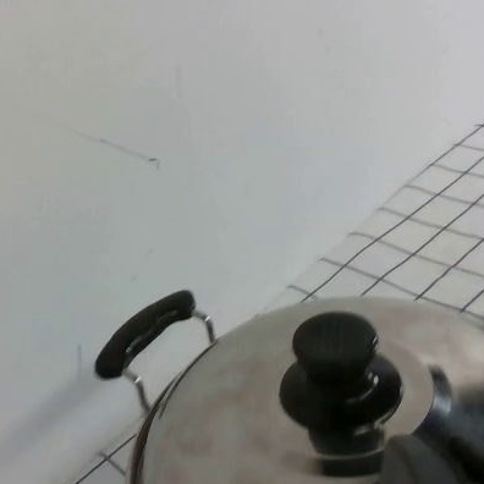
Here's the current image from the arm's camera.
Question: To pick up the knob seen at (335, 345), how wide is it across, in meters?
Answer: 0.04 meters

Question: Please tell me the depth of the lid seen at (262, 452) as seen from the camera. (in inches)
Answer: 14 inches

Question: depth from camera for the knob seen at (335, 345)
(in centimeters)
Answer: 33 centimeters

